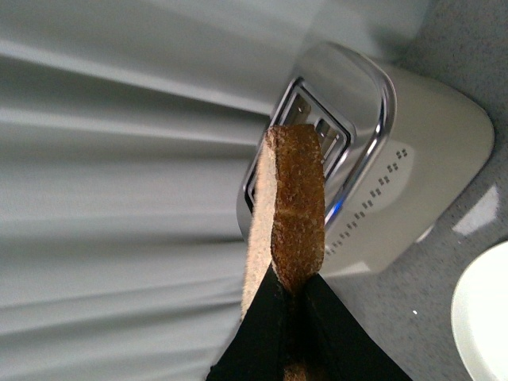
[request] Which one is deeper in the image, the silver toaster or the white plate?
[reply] the white plate
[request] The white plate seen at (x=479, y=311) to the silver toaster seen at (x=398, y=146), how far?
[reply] about 21.3 centimeters
